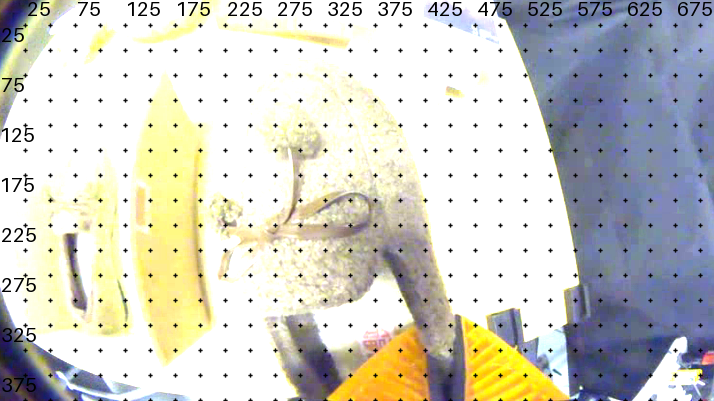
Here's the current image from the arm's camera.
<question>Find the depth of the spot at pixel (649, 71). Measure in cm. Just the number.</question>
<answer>53.3</answer>
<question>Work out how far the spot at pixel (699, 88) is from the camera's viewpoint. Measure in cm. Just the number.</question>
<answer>39.5</answer>
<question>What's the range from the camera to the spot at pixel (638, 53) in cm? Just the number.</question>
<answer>54.9</answer>
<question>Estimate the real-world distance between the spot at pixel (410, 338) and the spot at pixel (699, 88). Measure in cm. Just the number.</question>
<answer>96.9</answer>
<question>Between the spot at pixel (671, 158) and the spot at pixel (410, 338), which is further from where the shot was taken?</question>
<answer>spot at pixel (671, 158)</answer>
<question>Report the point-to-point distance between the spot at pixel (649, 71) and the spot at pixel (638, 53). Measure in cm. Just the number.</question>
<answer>7.6</answer>
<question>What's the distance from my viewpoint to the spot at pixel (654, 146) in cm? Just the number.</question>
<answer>56.9</answer>
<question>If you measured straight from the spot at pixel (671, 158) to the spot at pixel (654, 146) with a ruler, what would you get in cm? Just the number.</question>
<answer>6.9</answer>
